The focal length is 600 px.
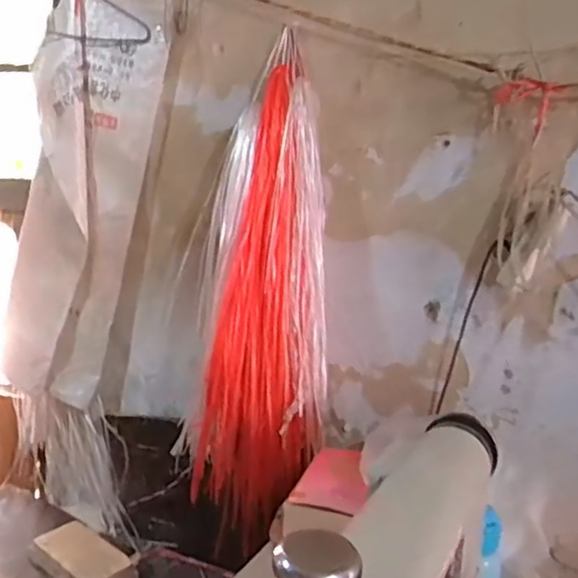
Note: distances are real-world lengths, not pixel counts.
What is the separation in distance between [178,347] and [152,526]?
0.430m

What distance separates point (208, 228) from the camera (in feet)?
4.108

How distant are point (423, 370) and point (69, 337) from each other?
0.865 m

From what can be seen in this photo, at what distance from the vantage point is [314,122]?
1.205 m

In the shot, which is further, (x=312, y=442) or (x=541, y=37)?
(x=312, y=442)

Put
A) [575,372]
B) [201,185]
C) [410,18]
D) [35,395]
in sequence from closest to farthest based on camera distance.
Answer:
[575,372] → [410,18] → [201,185] → [35,395]

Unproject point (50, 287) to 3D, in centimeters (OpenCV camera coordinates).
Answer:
(-59.2, -0.3, 149.4)

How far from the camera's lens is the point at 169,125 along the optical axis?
4.445ft

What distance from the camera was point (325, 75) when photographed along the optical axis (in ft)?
3.958

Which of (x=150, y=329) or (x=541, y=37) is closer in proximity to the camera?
(x=541, y=37)

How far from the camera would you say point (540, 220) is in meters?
1.044

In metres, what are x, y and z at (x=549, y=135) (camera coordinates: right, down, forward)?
(0.464, -0.273, 1.071)

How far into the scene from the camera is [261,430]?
3.843ft

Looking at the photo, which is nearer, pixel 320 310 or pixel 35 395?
pixel 320 310

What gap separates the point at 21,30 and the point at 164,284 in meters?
0.847

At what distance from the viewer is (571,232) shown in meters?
0.997

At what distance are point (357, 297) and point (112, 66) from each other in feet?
2.568

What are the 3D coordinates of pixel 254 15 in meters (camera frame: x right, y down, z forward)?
(-0.072, -0.572, 1.258)

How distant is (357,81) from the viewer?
1.197 meters

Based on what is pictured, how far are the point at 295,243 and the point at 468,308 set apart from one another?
0.352 meters

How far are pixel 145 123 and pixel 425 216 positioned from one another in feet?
2.207

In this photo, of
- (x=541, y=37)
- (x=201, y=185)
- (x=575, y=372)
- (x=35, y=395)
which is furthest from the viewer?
(x=35, y=395)

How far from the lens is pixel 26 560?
1303 millimetres
